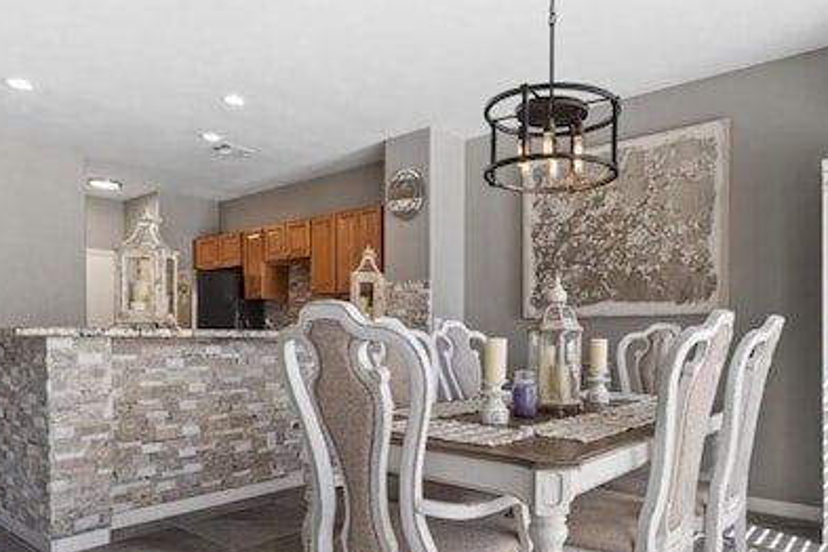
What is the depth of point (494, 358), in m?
2.075
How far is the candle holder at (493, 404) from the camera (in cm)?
207.8
